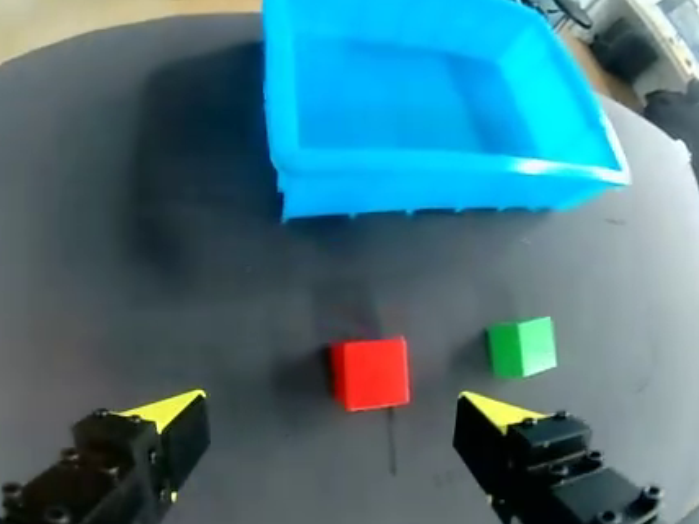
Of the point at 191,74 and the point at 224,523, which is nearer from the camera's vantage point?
the point at 224,523

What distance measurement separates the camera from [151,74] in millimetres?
190

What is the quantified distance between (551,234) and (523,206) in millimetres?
37

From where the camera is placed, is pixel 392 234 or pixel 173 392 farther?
pixel 392 234

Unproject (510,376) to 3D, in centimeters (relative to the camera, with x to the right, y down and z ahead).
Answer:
(9.4, 6.5, 17.5)

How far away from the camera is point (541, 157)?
0.241m

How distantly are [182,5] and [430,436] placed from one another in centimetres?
170.0

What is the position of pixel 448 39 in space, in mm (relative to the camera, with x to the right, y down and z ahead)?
(84, -183, 233)

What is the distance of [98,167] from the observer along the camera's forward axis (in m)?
0.167

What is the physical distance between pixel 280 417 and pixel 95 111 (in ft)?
0.764

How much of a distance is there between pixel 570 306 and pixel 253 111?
0.259 metres

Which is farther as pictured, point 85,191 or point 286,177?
point 85,191

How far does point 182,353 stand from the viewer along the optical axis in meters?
0.155

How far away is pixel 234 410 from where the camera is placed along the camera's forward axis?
0.154 metres

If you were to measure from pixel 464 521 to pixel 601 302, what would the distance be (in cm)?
19.8

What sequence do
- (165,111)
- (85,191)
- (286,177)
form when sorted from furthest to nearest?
(165,111) → (85,191) → (286,177)

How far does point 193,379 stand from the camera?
15.3 centimetres

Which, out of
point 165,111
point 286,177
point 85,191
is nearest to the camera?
point 286,177

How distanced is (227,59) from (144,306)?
0.178 meters

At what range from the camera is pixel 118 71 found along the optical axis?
18.5cm

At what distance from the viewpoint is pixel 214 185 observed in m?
0.181

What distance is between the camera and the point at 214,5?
1.090m

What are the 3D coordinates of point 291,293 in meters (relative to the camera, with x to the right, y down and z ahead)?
(-0.030, 0.016, 0.176)
